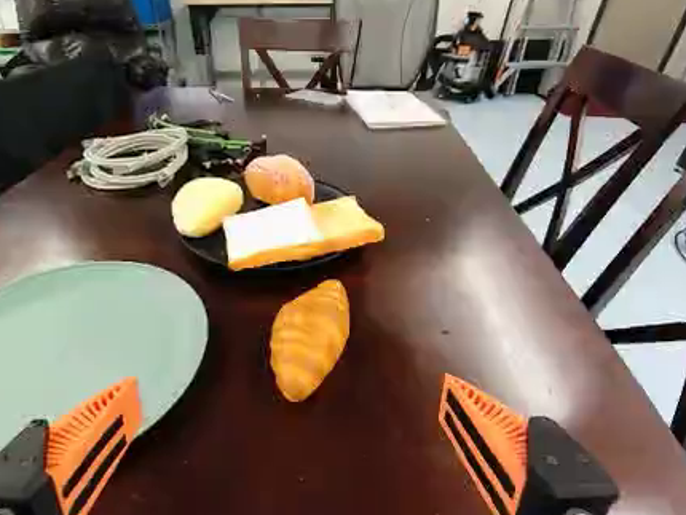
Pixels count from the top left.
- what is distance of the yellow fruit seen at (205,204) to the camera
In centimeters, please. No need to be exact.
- around 47cm
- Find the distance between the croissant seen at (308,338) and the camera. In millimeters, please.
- around 317mm
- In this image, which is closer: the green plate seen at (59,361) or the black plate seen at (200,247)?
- the green plate
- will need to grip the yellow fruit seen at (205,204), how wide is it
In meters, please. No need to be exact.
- around 0.07m
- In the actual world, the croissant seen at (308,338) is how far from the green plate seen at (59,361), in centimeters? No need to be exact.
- around 23cm
